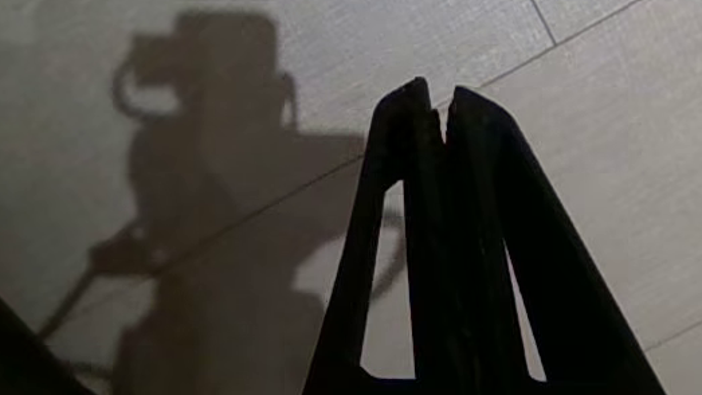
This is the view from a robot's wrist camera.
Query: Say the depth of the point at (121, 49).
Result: around 470 mm
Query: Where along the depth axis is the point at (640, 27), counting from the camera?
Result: around 470 mm
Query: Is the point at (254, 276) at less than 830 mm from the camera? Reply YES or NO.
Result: YES
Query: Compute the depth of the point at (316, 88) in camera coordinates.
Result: around 479 mm
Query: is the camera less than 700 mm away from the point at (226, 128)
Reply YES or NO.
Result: YES
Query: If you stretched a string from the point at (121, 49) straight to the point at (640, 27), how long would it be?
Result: around 284 mm
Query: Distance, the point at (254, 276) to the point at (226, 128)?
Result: around 90 mm
